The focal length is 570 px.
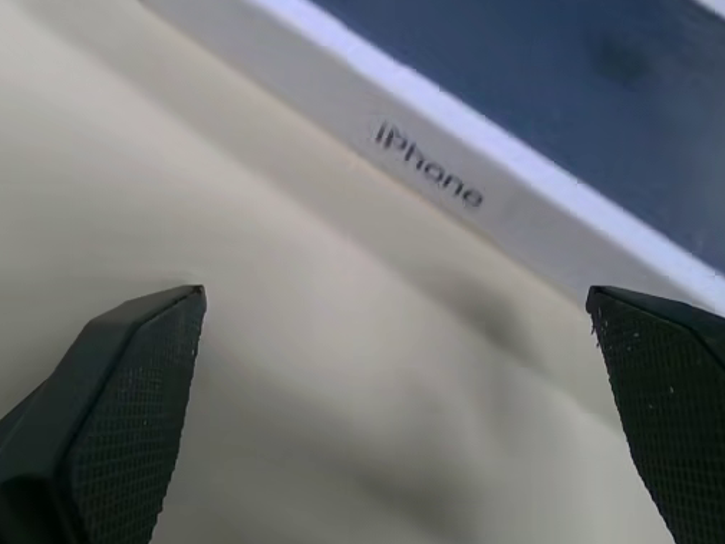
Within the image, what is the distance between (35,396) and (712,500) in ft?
0.268

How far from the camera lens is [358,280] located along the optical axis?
113mm

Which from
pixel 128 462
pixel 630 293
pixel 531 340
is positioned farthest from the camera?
pixel 531 340

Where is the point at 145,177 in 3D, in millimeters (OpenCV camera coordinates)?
(-43, -19, 109)

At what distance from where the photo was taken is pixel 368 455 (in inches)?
3.92

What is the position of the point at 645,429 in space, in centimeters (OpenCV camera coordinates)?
(4.2, 2.4, 8.5)

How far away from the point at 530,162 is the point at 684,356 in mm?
48

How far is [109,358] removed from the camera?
0.223 feet

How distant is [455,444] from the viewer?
0.106 metres

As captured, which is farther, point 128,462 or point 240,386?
point 240,386

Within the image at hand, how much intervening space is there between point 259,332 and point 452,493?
4.5 cm

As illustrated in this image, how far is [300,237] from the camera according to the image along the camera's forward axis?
11.3 cm

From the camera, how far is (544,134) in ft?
0.375

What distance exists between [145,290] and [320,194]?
0.134ft

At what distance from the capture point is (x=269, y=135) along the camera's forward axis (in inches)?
4.80

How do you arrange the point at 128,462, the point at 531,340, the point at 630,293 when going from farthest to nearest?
the point at 531,340 > the point at 630,293 > the point at 128,462

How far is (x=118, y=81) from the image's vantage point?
116mm

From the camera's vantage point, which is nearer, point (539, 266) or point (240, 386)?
point (240, 386)

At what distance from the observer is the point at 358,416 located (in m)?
0.102

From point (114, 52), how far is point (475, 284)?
0.093 m

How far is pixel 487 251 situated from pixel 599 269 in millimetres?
23

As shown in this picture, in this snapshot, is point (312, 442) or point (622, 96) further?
point (622, 96)

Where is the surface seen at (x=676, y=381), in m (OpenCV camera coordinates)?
(0.043, 0.015, 0.078)
